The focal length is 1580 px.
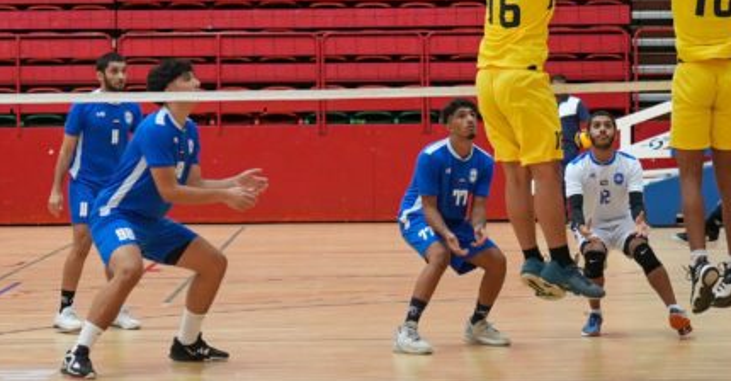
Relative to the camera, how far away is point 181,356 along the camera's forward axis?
27.9 feet

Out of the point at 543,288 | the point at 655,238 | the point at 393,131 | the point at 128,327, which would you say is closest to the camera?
the point at 543,288

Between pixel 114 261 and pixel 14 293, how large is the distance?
14.6ft

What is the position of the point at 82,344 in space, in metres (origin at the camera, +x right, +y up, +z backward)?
(-1.44, -0.78, -8.05)

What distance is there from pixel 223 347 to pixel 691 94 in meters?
3.13

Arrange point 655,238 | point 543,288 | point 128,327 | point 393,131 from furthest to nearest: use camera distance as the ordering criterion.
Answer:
point 393,131 → point 655,238 → point 128,327 → point 543,288

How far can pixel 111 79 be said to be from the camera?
32.5 feet

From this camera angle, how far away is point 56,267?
1421 centimetres

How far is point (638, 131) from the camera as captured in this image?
19787 mm

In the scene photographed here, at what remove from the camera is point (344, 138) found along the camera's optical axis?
19052 millimetres

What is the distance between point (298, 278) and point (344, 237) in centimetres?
407

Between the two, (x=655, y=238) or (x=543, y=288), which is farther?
(x=655, y=238)

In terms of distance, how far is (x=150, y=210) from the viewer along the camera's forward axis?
8.18 m

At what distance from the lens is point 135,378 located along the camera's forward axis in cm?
803

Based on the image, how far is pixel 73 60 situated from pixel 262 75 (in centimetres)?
236

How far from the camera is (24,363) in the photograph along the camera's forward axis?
8625mm

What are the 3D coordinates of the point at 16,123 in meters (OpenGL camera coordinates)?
(-4.35, 0.84, -19.65)

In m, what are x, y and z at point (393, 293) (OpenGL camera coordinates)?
(0.21, -0.77, -11.90)

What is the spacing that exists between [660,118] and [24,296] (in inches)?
393

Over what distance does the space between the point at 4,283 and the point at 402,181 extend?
692 centimetres

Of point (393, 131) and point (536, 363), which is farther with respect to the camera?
point (393, 131)

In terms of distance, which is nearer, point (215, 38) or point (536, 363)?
point (536, 363)

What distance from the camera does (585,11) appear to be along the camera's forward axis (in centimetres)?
1981
